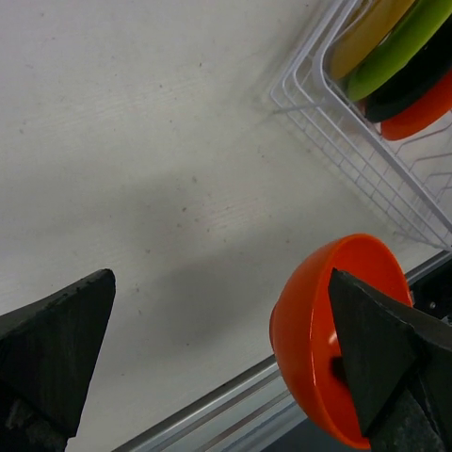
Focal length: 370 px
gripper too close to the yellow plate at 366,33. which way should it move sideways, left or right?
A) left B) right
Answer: A
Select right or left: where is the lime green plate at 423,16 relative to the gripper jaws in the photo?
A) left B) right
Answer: B
